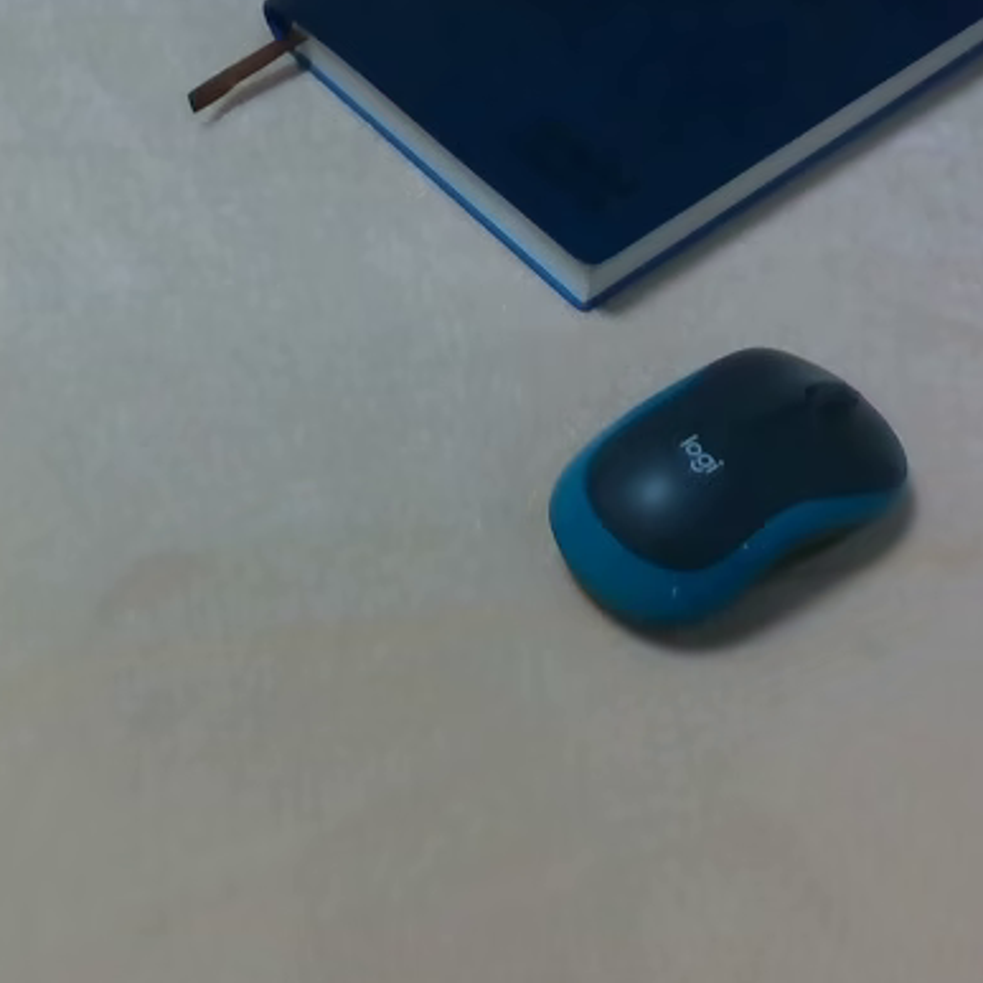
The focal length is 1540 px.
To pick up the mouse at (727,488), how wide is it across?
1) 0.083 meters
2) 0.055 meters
2
